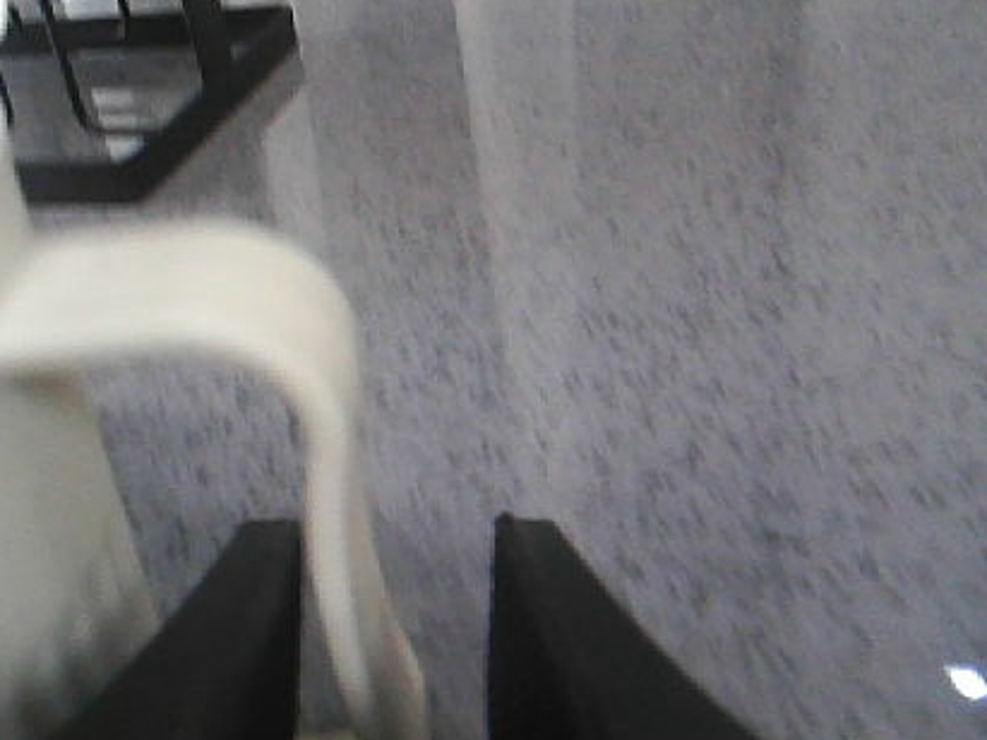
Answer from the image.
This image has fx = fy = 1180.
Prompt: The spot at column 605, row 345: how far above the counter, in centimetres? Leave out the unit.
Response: 0.0

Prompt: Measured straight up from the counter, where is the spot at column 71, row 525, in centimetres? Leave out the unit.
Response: 5.8

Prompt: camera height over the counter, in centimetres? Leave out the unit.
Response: 12.6

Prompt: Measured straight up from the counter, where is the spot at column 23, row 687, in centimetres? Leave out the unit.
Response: 5.0

